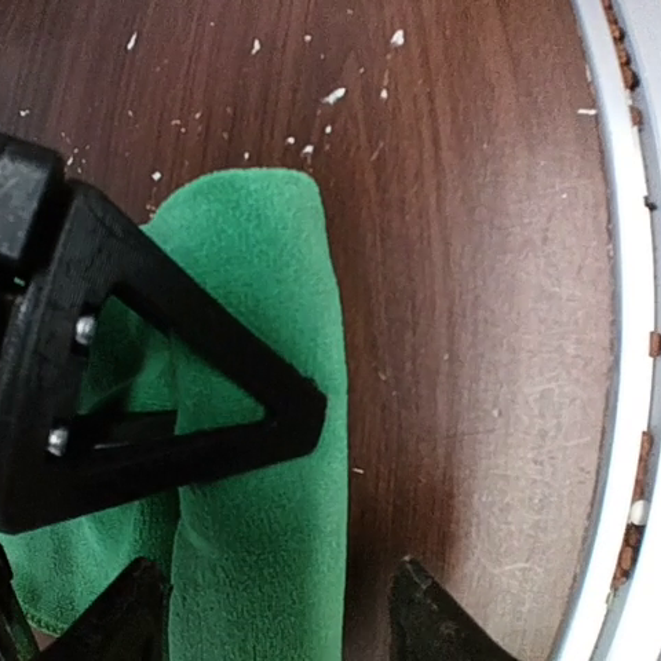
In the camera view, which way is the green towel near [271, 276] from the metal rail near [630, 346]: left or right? Left
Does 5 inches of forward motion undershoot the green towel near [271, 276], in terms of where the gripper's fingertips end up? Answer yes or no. No
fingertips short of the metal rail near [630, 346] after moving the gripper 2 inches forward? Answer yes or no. No
